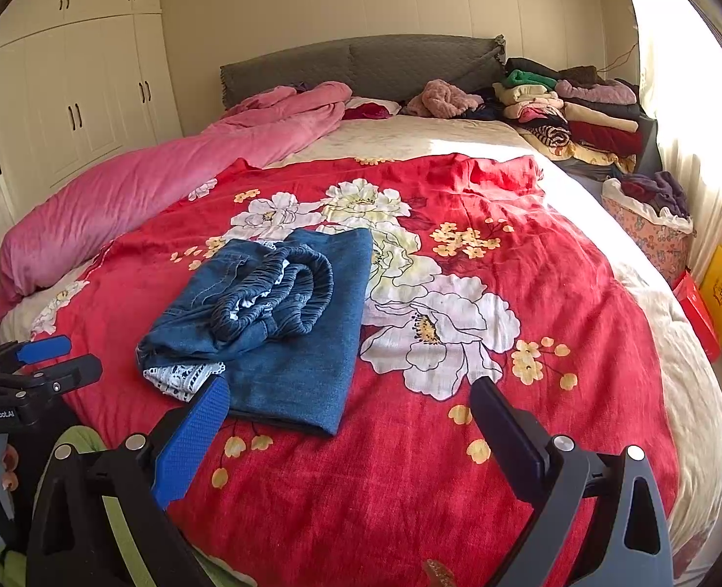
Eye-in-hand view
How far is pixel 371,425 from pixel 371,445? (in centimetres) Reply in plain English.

The distance of pixel 371,425 from pixel 371,445 is about 1.4 centimetres.

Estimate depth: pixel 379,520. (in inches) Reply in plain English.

The depth of pixel 379,520 is 5.6 inches.

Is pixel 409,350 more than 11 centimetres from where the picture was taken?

yep

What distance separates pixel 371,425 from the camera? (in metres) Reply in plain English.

The range from the camera to pixel 371,425 is 0.188 metres.

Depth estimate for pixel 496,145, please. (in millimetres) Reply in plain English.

From the viewpoint of this photo, pixel 496,145 is 885 millimetres away.

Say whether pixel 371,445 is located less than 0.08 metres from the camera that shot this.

nope

